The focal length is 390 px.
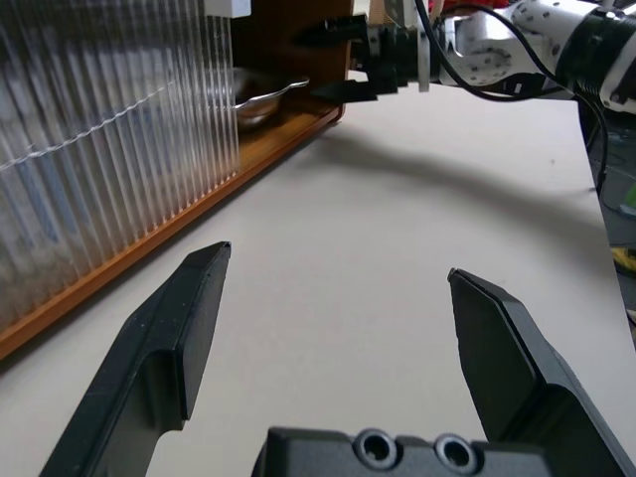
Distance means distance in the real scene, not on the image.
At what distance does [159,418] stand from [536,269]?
0.277 meters

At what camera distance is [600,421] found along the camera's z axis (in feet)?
0.209

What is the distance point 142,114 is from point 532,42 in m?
0.313

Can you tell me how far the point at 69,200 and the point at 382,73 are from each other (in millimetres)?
295

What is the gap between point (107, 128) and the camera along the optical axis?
0.695ft

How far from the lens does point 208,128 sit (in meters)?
0.283

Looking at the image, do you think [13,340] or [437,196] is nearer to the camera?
[13,340]

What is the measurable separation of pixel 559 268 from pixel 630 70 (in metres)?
0.156

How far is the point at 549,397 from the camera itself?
0.070 metres

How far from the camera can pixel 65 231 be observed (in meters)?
0.210

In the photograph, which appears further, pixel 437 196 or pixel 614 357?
pixel 437 196

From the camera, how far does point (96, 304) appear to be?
0.236 metres

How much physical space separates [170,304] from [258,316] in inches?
6.43

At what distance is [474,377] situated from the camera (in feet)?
0.304

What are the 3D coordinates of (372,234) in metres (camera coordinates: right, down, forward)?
(0.042, -0.005, 0.306)

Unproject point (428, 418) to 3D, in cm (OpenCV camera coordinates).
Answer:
(5.3, 8.5, 18.5)

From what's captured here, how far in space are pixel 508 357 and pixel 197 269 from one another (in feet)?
0.222

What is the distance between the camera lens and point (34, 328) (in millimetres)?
204

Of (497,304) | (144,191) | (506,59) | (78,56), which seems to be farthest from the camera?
(506,59)

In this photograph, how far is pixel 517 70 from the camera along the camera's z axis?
349mm

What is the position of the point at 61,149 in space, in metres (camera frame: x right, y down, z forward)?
(-0.128, -0.045, 0.194)

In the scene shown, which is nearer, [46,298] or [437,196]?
[46,298]

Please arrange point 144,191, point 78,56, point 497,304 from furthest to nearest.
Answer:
point 144,191
point 78,56
point 497,304
